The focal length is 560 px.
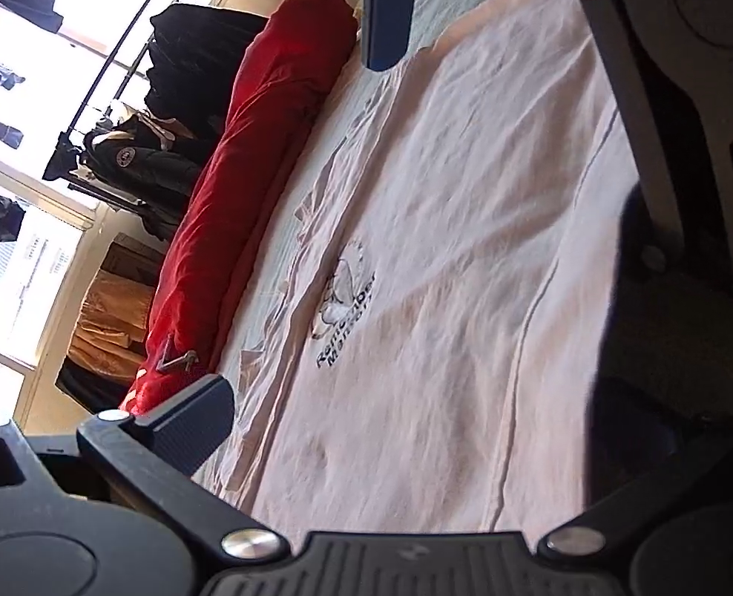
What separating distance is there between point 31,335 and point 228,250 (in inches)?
77.74

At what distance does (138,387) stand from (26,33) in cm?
229.1

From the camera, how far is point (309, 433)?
0.34m

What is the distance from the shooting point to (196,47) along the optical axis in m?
1.88

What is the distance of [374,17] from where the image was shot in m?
0.16

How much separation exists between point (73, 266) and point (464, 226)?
253.3cm

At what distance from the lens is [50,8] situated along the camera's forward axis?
1.86 m

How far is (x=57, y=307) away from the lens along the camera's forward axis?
7.579 ft

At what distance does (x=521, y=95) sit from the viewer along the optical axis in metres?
0.26

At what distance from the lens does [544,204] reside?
0.21 m

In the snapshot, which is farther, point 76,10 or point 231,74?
point 76,10

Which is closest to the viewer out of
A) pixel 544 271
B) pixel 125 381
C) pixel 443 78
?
pixel 544 271

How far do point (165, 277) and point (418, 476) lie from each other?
981mm

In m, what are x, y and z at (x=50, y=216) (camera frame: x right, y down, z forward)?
(-1.542, -0.361, 2.352)

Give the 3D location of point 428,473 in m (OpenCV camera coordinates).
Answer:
(0.023, 0.069, 0.208)

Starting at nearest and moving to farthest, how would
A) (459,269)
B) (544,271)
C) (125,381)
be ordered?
(544,271) < (459,269) < (125,381)

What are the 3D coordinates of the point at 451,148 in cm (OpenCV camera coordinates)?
(4.9, -8.7, 31.1)

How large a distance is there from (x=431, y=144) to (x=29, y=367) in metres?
2.56

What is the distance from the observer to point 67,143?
1.72 meters

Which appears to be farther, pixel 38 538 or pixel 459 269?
pixel 459 269

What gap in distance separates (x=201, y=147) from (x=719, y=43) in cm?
221.2

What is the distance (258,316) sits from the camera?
68.2cm

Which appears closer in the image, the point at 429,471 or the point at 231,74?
the point at 429,471
